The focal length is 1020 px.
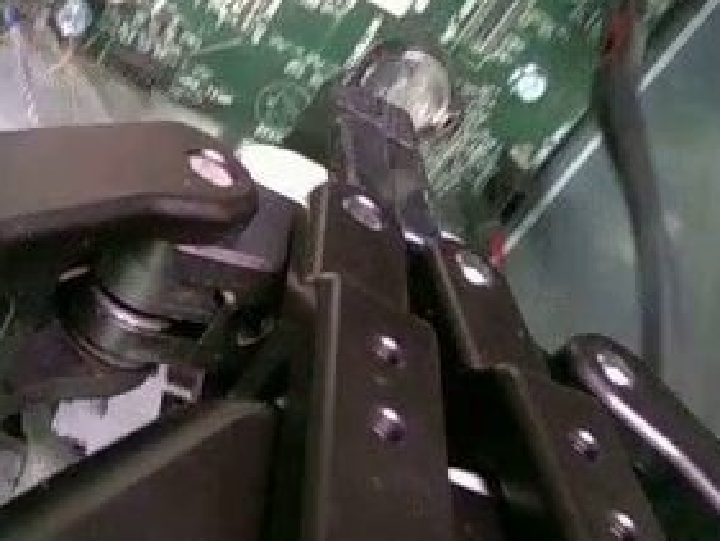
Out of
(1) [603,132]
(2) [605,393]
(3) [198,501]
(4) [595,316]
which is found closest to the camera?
(3) [198,501]

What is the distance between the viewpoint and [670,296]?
0.526 ft

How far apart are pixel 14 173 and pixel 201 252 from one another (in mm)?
22

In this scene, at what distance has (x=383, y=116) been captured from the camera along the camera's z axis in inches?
6.26

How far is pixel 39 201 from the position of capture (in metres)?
0.092

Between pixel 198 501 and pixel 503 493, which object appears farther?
pixel 503 493

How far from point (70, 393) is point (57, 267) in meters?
0.018

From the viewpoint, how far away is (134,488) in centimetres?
7.4

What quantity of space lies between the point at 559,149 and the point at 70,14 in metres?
0.115

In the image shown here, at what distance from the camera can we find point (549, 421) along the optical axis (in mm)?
99

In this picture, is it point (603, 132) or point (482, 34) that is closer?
point (603, 132)

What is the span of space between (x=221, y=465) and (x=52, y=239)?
28 millimetres

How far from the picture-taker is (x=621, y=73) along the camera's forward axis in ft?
0.597

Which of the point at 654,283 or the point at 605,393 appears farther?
the point at 654,283

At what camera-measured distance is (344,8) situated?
21.6 centimetres

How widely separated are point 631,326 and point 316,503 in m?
0.131

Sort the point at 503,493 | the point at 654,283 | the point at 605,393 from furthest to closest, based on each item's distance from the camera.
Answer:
the point at 654,283, the point at 605,393, the point at 503,493

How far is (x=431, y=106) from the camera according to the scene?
0.225 meters

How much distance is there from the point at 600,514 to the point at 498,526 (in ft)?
0.033

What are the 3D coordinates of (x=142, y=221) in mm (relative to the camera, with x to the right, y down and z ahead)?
(-22, -5, 101)

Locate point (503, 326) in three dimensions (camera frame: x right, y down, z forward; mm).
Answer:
(16, 6, 119)

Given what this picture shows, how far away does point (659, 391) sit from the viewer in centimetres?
12.3

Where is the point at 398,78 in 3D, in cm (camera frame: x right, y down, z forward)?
(0.8, -4.2, 22.0)
